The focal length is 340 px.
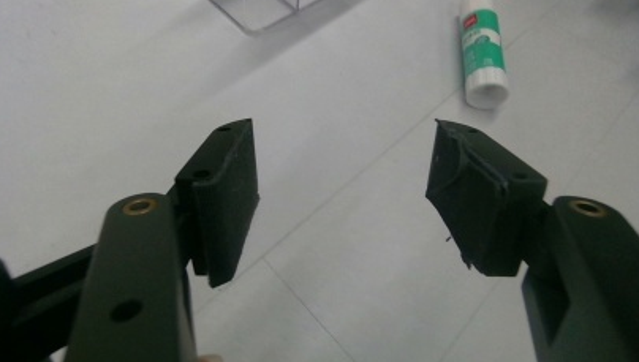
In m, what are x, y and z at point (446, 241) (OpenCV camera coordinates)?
(0.069, 0.032, 0.184)

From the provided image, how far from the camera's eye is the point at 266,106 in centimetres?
21.4

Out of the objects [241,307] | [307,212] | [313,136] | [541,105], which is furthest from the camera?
[541,105]

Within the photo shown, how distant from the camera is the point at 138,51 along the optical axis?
0.223m

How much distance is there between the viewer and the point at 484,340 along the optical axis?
16.4cm

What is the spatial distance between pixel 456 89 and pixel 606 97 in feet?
0.392

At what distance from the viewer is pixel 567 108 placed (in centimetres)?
24.2

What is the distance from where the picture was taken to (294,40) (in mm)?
243

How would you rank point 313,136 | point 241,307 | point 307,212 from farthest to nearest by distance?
point 313,136 → point 307,212 → point 241,307

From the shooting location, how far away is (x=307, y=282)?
0.168 metres

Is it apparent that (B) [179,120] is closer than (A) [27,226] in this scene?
No

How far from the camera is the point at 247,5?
0.833 ft

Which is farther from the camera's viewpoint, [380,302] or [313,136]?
[313,136]

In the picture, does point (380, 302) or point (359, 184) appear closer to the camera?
point (380, 302)

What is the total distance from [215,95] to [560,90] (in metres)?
0.245

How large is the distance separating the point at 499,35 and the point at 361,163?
0.136 m

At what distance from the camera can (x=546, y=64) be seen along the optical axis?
10.26 inches

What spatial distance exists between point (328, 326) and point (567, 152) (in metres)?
0.192

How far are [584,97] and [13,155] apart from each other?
36.6 centimetres

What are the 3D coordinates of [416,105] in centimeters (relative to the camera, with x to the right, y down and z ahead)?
(6.5, -5.0, 22.7)

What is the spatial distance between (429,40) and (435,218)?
145mm

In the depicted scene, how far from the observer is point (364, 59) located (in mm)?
241

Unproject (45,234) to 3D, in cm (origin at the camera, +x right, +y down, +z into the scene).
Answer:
(-13.1, 2.6, 16.4)
